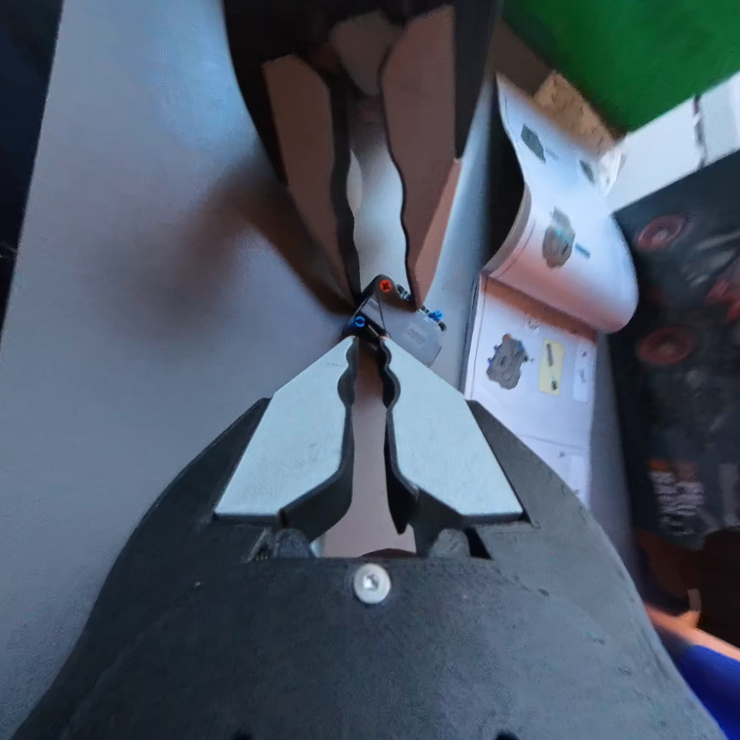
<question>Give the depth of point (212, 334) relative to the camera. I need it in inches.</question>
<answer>It's about 5.7 inches away.</answer>
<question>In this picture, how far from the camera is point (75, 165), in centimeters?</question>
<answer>Approximately 13.0 centimeters.</answer>
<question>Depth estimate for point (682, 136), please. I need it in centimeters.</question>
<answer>37.1 centimeters or so.</answer>
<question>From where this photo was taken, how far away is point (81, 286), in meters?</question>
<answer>0.126 meters from the camera.</answer>
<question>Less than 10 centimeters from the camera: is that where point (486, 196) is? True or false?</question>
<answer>false</answer>
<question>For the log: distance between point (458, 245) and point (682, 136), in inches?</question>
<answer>Best guess: 15.8 inches.</answer>
